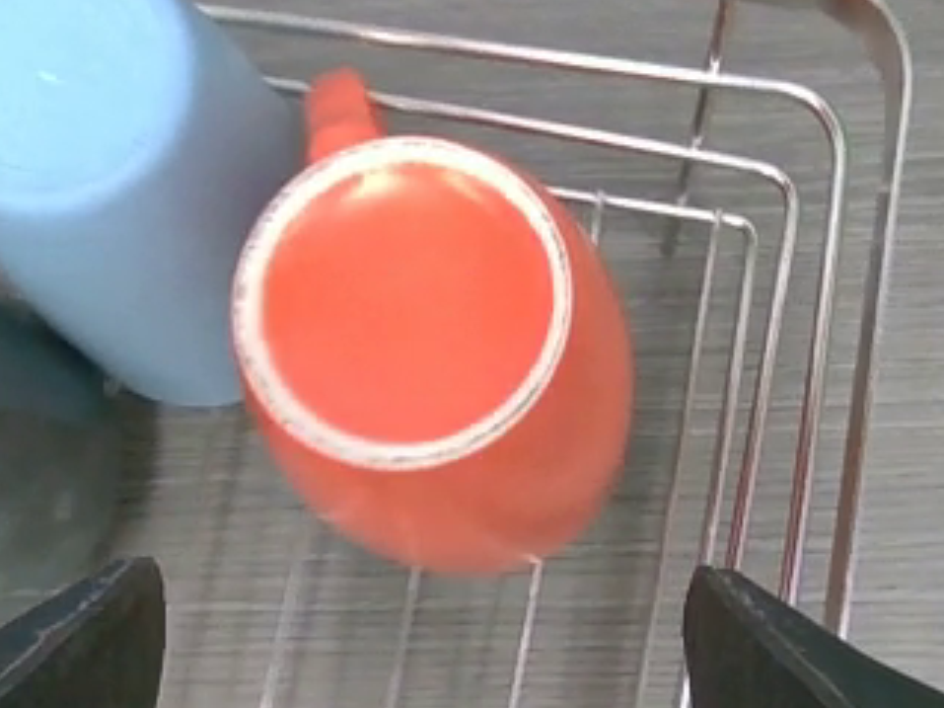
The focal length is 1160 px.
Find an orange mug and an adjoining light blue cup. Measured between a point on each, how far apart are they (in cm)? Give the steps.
Orange mug: at (436, 354), depth ≈ 18.9 cm
Adjoining light blue cup: at (81, 146), depth ≈ 19.9 cm
Gap in the image plane ≈ 7.2 cm
Depth gap = 19.9 − 18.9 = 1.0 cm
Distance = √(gap in the image plane² + depth gap²) = √(7.2² + 1.0²) = 7.3 cm
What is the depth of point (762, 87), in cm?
24.1
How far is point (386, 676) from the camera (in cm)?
31.1
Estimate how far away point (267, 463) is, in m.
0.323
